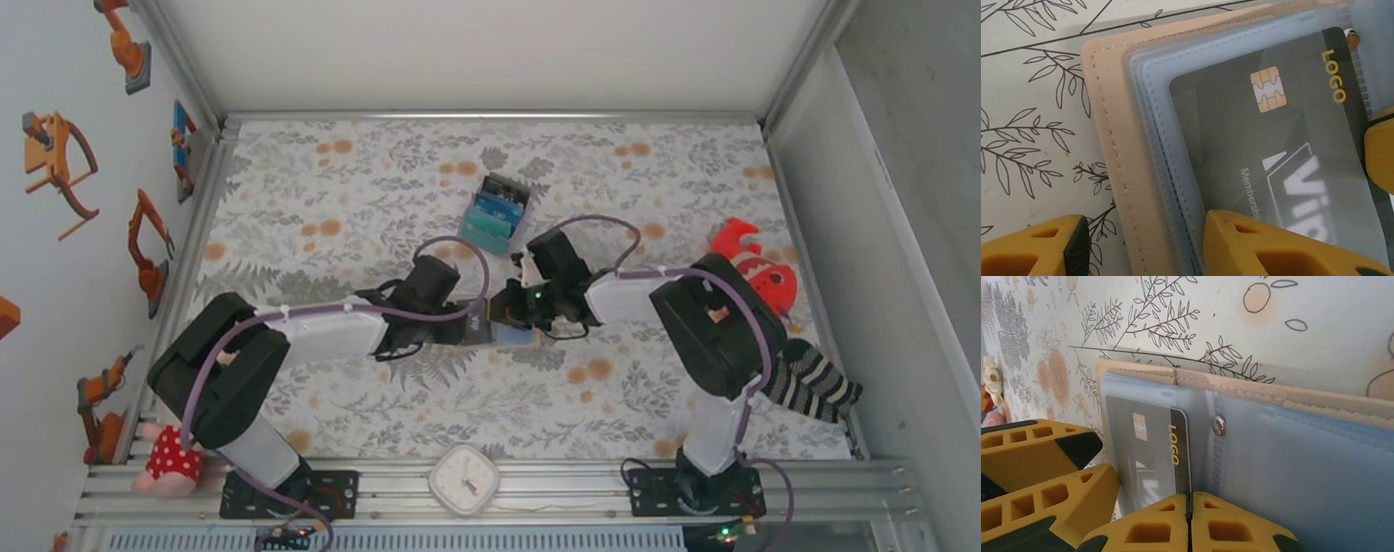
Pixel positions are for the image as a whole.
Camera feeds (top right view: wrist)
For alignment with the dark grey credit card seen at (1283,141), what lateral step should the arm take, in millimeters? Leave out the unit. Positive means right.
37

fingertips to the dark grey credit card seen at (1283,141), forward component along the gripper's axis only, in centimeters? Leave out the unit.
1.4

